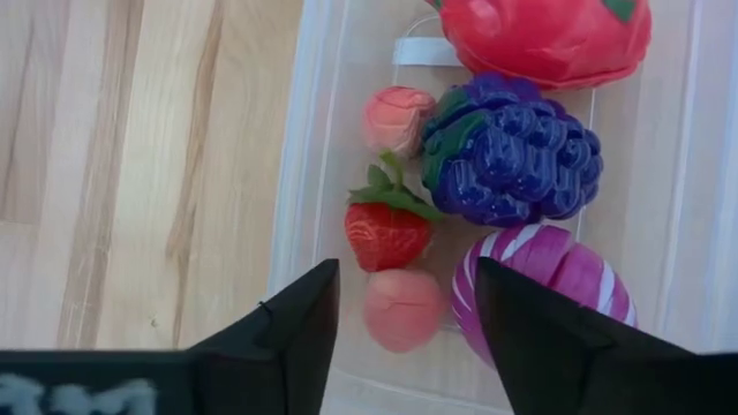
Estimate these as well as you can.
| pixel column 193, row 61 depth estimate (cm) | 18.3 |
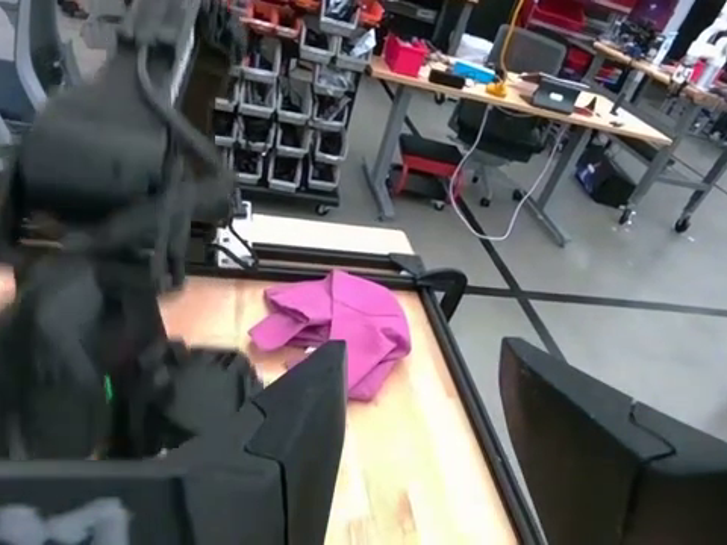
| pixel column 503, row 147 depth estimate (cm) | 302.4 |
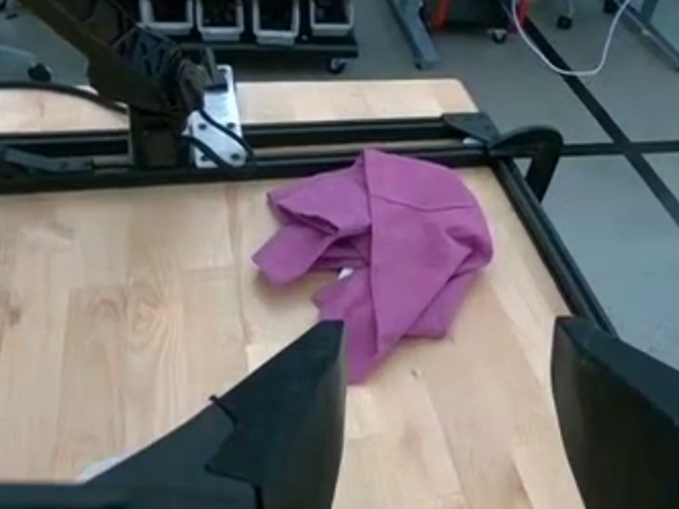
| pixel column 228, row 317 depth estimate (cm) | 57.7 |
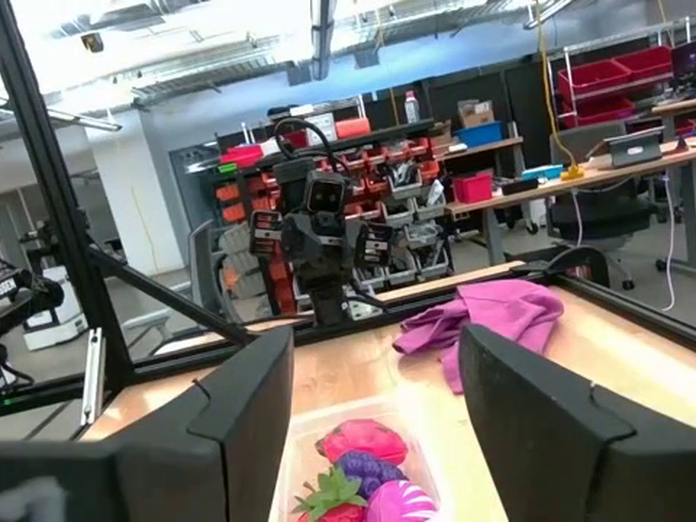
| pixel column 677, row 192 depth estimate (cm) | 301.7 |
